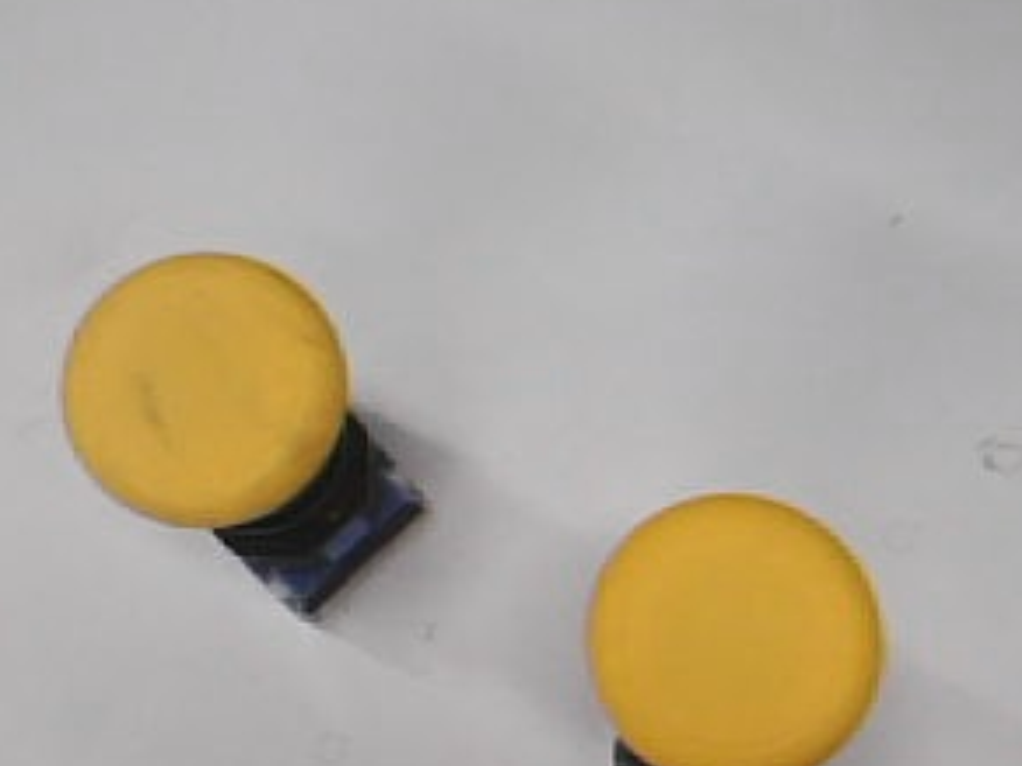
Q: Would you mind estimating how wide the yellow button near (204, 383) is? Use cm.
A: 3.7 centimeters
